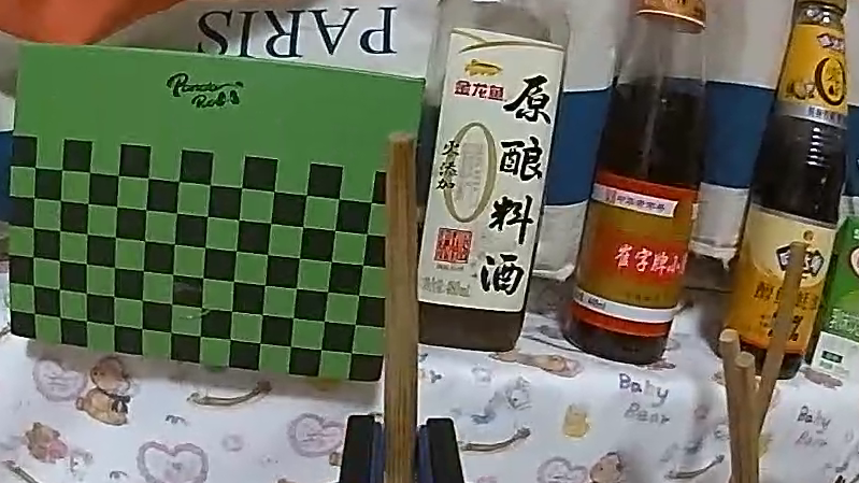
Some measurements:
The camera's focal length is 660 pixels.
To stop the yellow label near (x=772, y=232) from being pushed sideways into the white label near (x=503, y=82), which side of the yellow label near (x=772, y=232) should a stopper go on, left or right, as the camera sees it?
Left.
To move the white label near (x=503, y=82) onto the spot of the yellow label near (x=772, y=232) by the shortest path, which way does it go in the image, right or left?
Right.
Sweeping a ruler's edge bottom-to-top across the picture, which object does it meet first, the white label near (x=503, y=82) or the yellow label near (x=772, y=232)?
The yellow label.
